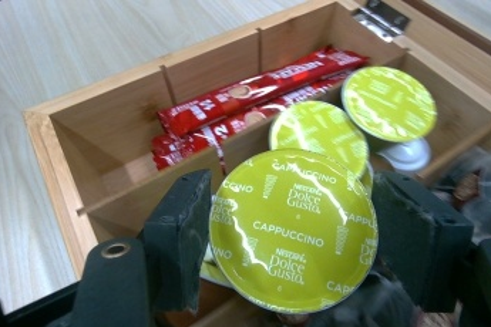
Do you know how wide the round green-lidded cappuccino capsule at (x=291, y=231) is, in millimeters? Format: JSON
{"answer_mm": 43}
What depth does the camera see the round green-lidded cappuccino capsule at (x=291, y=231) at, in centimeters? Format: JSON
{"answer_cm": 7.9}
